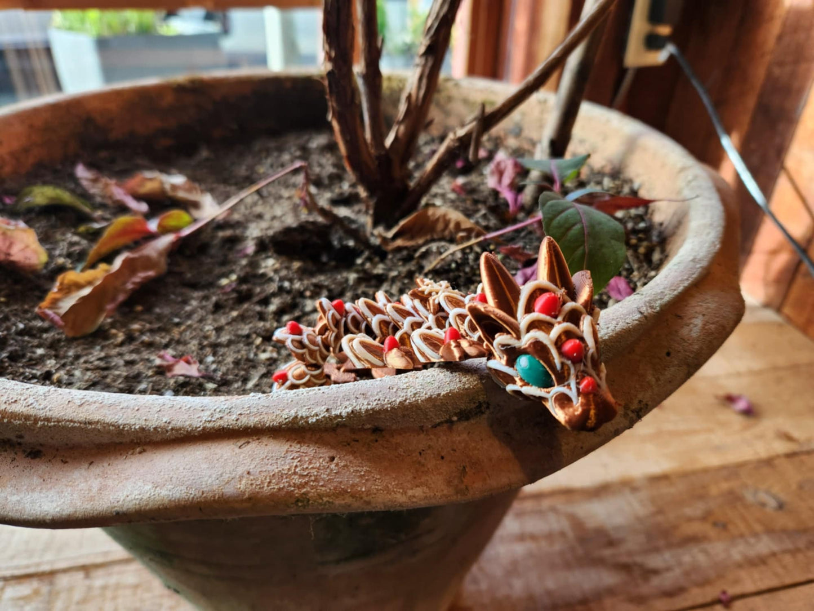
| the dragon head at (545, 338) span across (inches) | 1.9 |
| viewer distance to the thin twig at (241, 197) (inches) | 20.0 |
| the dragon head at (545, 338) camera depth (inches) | 12.3 |
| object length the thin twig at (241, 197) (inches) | 3.5 |
